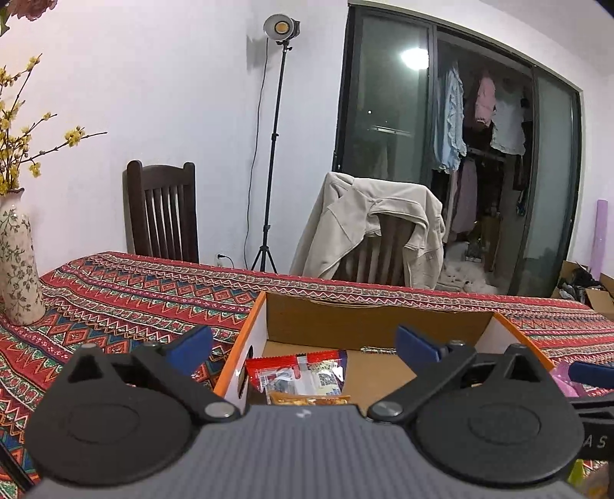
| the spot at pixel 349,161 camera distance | 1.9m |
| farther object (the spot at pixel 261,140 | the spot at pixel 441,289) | the spot at pixel 441,289 |
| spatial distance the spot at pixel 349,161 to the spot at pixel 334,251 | 1.0m |
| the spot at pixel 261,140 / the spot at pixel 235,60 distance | 0.5m |
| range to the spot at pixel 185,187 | 1.0m |
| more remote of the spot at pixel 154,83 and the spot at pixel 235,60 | the spot at pixel 235,60 |
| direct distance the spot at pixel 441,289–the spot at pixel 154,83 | 2.9m |
